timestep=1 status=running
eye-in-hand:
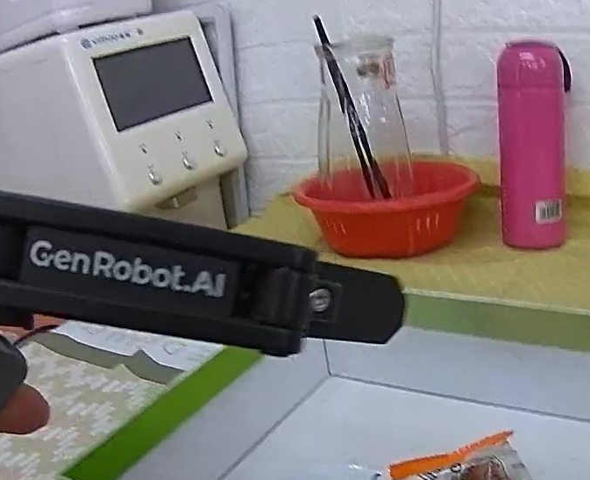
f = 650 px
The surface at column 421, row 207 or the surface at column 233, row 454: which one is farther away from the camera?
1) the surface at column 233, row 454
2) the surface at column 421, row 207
2) the surface at column 421, row 207
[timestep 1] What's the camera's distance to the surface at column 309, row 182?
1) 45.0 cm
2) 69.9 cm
2) 69.9 cm
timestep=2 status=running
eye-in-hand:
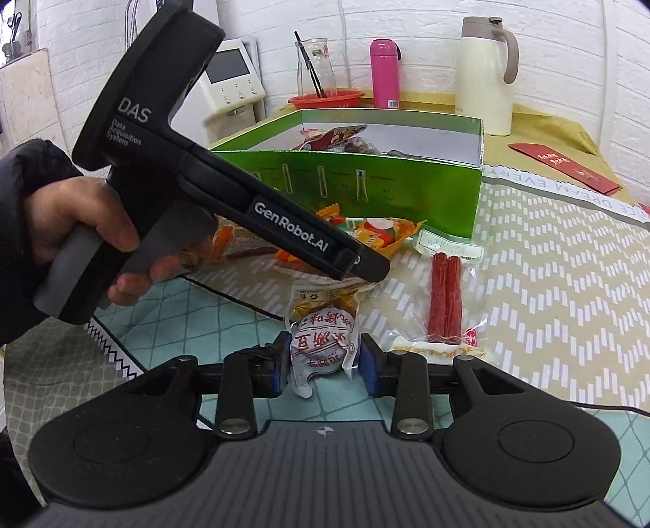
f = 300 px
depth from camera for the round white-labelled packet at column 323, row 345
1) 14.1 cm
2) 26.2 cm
1) 14.1 cm
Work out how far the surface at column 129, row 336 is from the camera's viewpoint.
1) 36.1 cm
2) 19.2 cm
2) 19.2 cm
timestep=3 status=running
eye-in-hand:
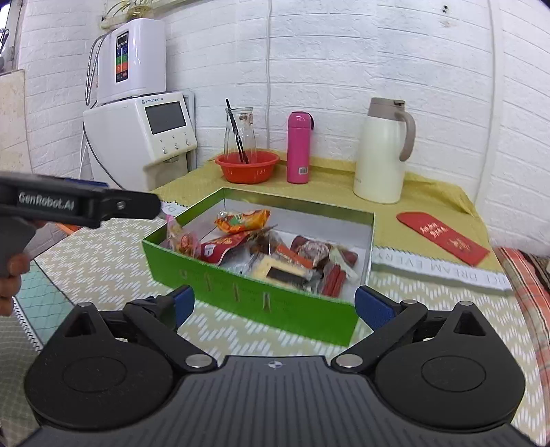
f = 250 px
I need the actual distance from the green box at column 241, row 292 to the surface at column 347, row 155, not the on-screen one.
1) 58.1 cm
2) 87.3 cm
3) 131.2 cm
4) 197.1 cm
1) 58.1 cm
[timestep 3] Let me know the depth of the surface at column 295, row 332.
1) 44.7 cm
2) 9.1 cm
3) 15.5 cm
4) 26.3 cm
4) 26.3 cm
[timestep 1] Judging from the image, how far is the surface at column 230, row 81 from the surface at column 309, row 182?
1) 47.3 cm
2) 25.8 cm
2) 25.8 cm
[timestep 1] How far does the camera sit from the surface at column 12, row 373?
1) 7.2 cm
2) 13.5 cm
2) 13.5 cm
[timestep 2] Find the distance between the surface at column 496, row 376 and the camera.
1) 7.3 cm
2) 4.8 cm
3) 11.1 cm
1) 7.3 cm
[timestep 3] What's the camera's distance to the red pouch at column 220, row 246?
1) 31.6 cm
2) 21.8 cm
1) 31.6 cm
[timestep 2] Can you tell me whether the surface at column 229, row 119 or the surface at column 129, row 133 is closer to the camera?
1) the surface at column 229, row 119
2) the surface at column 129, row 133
2) the surface at column 129, row 133
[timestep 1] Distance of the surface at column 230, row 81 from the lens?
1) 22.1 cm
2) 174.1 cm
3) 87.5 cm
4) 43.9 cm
3) 87.5 cm
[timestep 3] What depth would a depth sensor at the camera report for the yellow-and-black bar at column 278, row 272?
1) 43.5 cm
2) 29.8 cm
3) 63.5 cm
2) 29.8 cm
